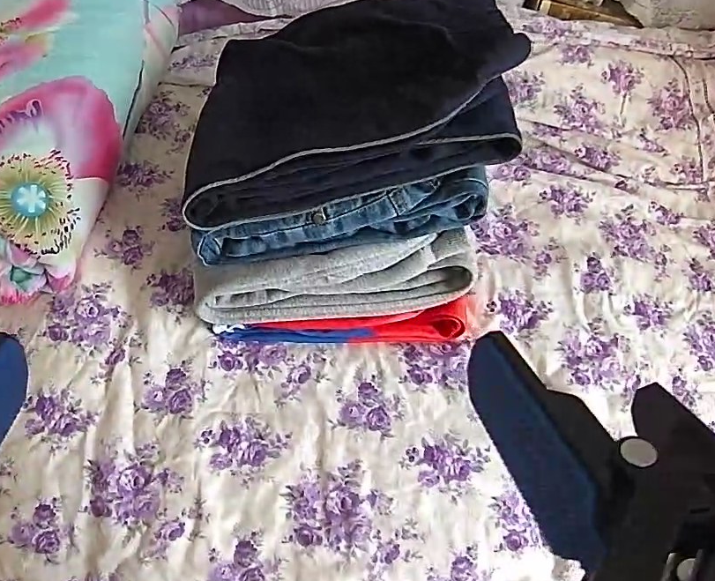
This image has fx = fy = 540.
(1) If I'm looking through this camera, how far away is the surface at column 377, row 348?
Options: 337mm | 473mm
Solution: 473mm
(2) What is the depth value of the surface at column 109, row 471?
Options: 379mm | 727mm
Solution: 379mm
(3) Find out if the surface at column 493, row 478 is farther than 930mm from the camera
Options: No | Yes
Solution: No
